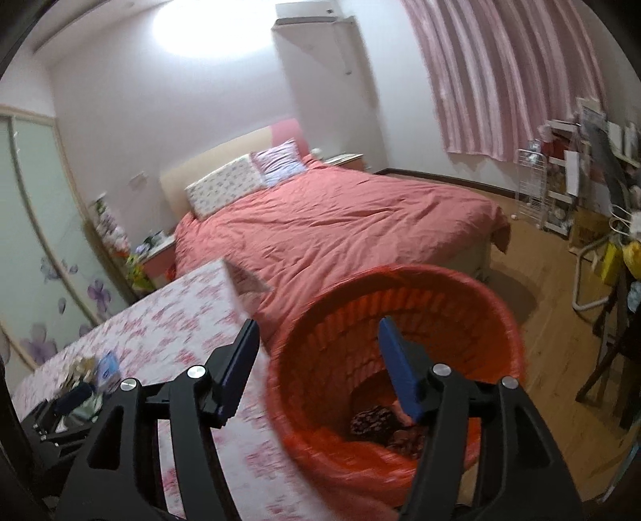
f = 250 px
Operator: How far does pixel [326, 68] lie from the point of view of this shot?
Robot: 224 centimeters
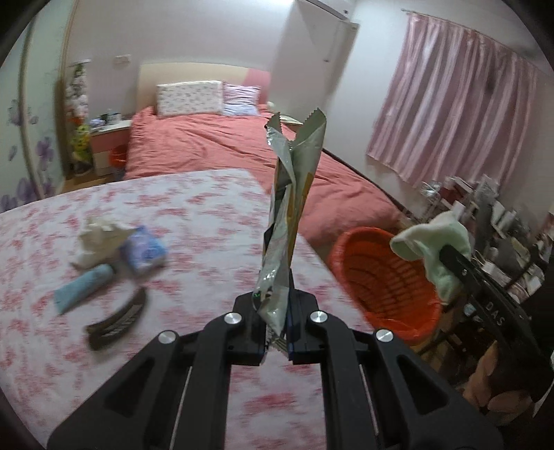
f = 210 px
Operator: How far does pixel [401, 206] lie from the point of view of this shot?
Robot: 233 centimeters
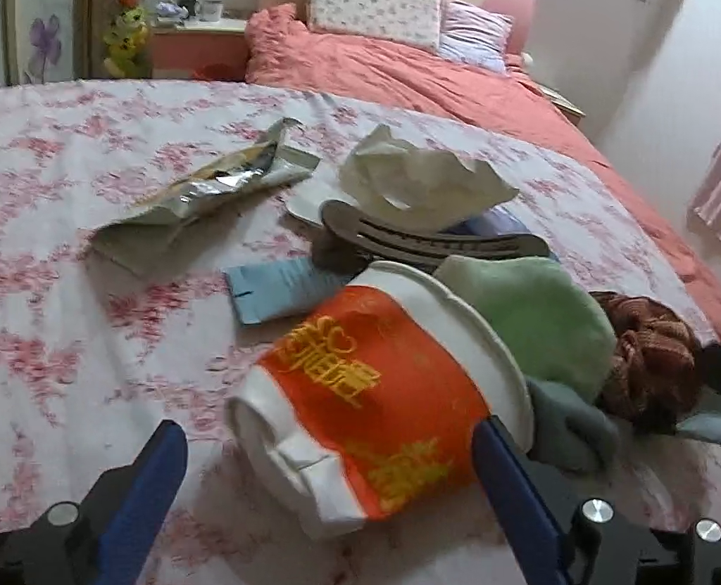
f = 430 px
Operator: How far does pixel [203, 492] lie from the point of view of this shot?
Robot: 13 centimeters
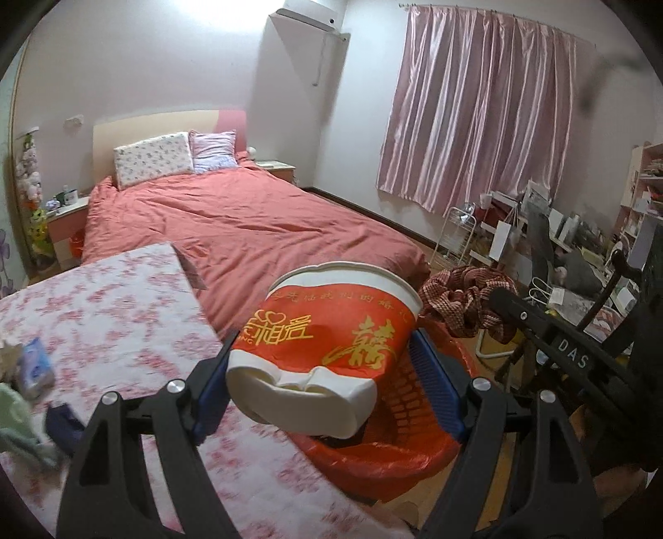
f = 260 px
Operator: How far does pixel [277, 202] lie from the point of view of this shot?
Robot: 144 centimeters
